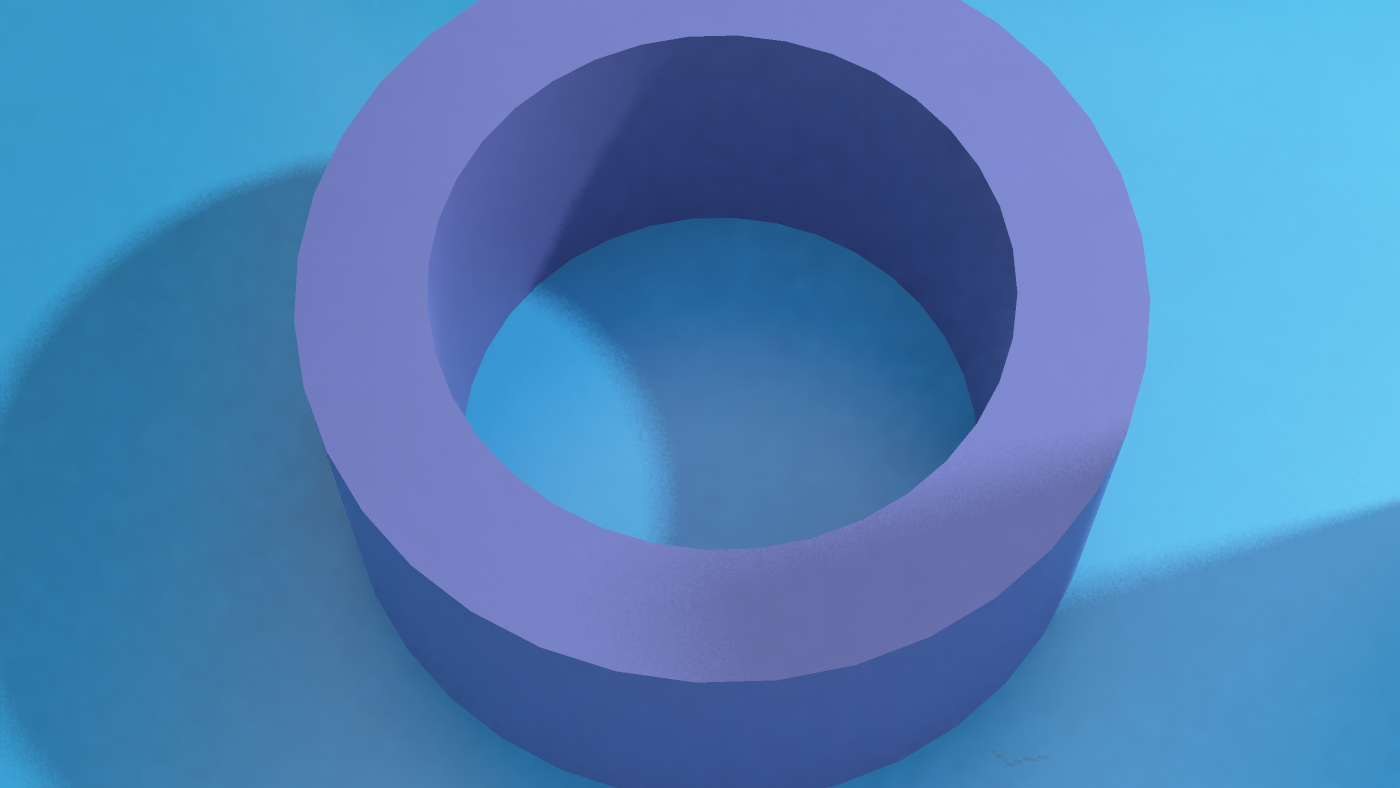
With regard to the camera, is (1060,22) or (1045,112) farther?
(1060,22)

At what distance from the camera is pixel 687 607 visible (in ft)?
0.92

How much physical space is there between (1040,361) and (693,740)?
65mm

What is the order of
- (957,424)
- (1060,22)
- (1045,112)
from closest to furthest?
(1045,112) → (957,424) → (1060,22)

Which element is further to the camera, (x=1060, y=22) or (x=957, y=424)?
(x=1060, y=22)

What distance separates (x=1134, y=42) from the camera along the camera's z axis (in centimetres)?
37.4

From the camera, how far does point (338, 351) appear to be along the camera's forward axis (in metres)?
0.29

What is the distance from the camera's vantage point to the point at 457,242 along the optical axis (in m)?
0.32

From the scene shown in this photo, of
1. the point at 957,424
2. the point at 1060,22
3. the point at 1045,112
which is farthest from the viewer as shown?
the point at 1060,22

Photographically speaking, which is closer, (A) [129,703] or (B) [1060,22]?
(A) [129,703]

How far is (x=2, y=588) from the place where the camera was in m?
0.33

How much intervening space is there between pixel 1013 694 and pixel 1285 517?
0.05m

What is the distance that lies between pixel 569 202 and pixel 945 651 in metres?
0.10

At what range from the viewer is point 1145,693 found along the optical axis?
325mm

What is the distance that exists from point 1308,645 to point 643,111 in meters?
0.12

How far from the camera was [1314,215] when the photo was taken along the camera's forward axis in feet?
1.18

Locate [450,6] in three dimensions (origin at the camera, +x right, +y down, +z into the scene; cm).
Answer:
(-4.1, -6.3, 37.7)

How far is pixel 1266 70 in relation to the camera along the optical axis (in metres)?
0.37

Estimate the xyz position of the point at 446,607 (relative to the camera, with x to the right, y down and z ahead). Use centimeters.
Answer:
(-3.1, 2.6, 28.6)

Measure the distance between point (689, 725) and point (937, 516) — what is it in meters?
0.04

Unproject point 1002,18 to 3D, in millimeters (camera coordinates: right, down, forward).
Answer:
(49, -61, 376)

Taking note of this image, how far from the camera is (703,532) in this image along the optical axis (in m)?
0.34
